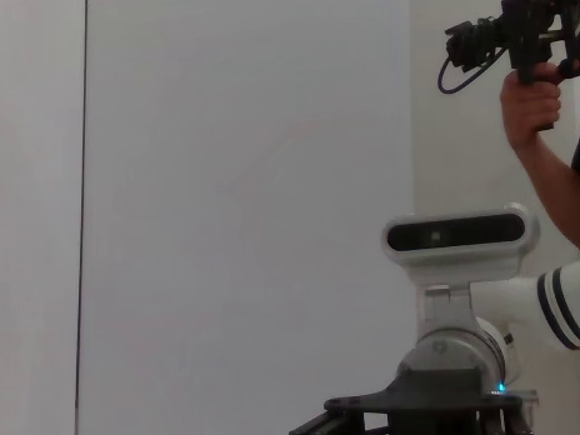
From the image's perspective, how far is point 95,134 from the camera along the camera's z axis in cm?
88.5

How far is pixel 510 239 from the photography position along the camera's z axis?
1.638 ft

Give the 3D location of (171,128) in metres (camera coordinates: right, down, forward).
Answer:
(-0.136, -0.103, 0.876)

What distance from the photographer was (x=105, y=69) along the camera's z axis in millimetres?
890

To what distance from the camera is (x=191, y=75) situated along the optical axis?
87.8 centimetres

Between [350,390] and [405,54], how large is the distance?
37.6 centimetres

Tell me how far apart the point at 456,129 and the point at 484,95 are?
9.5cm

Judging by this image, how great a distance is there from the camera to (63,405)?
2.729 ft

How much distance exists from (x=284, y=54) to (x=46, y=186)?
0.30 m

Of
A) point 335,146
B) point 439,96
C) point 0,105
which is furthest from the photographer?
point 439,96

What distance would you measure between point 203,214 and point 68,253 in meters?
0.15

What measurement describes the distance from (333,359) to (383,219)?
0.16 m

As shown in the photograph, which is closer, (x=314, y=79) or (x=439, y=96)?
(x=314, y=79)

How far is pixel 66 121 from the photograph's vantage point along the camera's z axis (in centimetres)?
84.8

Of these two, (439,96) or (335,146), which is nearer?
(335,146)

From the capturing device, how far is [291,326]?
840mm

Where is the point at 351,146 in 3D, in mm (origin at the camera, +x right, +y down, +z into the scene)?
(69, -79, 850)

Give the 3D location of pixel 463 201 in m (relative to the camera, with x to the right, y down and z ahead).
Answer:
(0.374, -0.034, 1.649)

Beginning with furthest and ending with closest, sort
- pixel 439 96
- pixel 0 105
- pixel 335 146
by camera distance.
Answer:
pixel 439 96 → pixel 335 146 → pixel 0 105

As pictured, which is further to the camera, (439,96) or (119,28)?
(439,96)

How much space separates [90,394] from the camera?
0.86 metres

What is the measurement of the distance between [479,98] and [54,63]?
1.08 meters

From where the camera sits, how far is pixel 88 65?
2.923 feet
